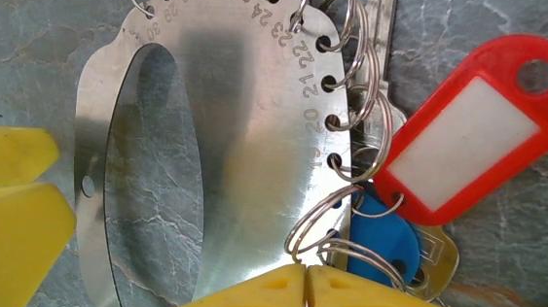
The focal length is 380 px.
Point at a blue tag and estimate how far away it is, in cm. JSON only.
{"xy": [387, 235], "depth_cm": 9.1}
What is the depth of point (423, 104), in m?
0.082
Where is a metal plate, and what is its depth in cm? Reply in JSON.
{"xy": [260, 104], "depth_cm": 10.6}
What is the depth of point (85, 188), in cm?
16.1
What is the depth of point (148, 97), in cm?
14.2
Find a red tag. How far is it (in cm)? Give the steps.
Pixel: (480, 128)
Endpoints: (444, 81), (512, 175)
Apparent size = sqrt((512 - 444)^2 + (175 - 81)^2) = 116 px
Real size: about 2.3 cm
Distance = focal length * real size / apparent size = 380 * 2.3 / 116 = 7.5 cm
